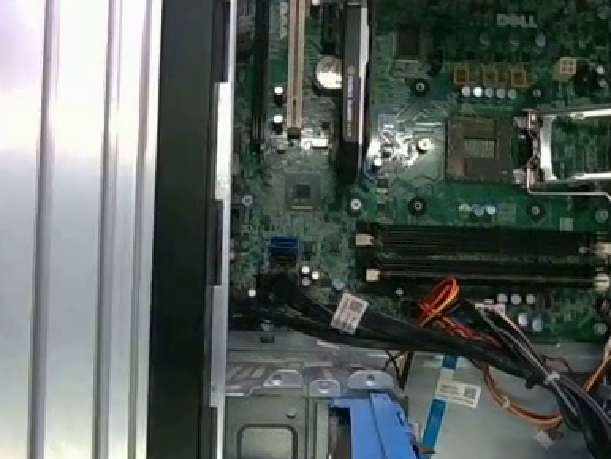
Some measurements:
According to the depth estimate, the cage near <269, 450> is 0.383 m from the camera.
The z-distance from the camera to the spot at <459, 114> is 0.399 m.
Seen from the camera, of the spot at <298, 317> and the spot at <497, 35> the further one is the spot at <497, 35>.
